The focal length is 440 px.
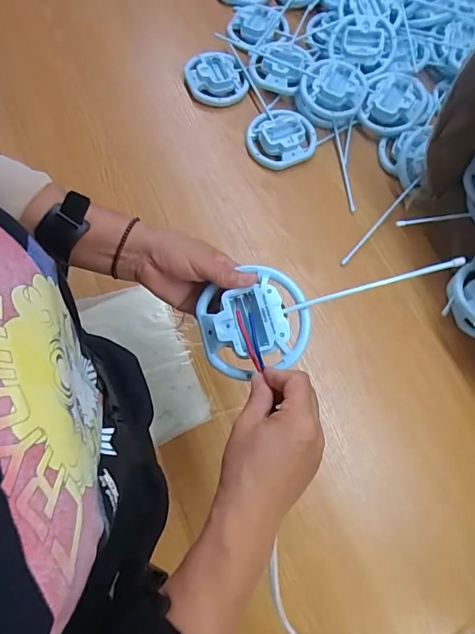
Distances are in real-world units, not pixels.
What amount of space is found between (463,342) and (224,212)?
372 mm

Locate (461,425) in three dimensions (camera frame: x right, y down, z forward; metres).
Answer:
(0.279, 0.135, 0.553)

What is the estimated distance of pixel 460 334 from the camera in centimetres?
58.8

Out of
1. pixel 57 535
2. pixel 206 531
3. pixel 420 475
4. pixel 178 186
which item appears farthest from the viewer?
pixel 178 186

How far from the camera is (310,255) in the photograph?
0.611 metres

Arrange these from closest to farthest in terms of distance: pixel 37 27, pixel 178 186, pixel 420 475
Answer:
1. pixel 420 475
2. pixel 178 186
3. pixel 37 27

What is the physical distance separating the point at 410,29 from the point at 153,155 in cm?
50.4

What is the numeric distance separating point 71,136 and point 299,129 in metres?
0.349

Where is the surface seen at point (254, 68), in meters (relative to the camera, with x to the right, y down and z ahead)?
(0.028, -0.413, 0.714)

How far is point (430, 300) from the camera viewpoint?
0.597m

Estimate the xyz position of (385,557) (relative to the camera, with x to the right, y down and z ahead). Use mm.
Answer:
(165, 267, 500)

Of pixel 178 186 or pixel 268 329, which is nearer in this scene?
pixel 268 329

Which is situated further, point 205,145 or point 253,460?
point 205,145

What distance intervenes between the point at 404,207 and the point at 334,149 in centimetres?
14.5

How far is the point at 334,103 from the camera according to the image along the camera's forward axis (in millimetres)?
665

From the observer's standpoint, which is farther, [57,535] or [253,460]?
[253,460]

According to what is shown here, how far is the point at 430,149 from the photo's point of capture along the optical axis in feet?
1.966

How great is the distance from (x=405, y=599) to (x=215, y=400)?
0.295 meters

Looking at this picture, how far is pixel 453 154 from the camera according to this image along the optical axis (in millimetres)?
622

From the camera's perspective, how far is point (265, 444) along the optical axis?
0.308 metres

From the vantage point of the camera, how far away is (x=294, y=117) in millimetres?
662

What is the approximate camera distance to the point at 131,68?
2.350 ft

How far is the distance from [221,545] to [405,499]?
1.048 feet
